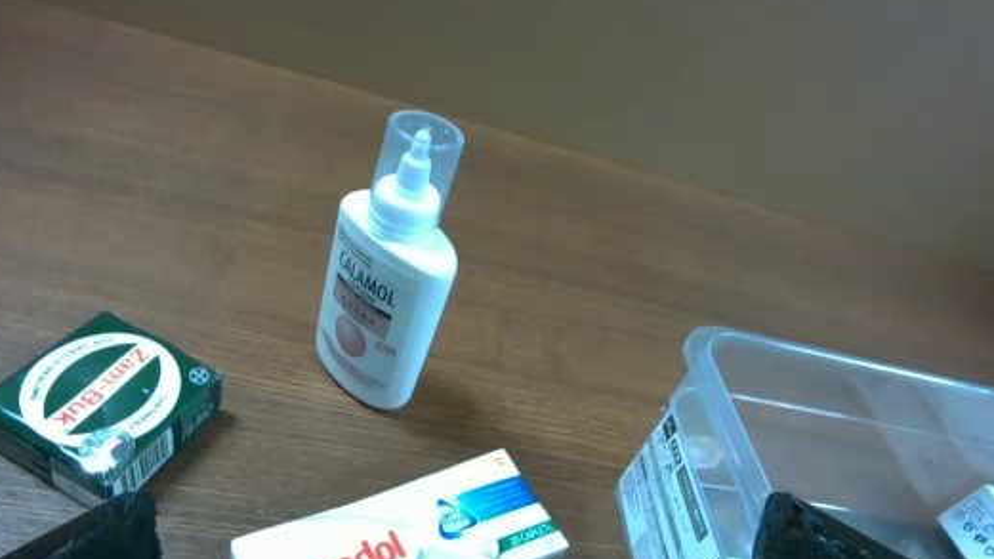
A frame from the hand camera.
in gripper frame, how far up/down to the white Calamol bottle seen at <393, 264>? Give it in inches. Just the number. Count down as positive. 0.9
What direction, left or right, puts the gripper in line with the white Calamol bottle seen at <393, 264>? left
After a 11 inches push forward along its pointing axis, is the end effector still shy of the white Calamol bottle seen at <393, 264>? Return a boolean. False
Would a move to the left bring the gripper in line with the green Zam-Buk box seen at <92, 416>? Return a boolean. True
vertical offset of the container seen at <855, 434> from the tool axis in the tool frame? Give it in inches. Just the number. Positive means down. 4.0
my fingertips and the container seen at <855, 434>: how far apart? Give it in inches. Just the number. 10.0
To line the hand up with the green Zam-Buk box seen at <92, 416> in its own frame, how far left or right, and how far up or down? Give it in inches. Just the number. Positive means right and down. [-5.5, 2.6]
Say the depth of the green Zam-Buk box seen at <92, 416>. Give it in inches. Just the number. 9.1
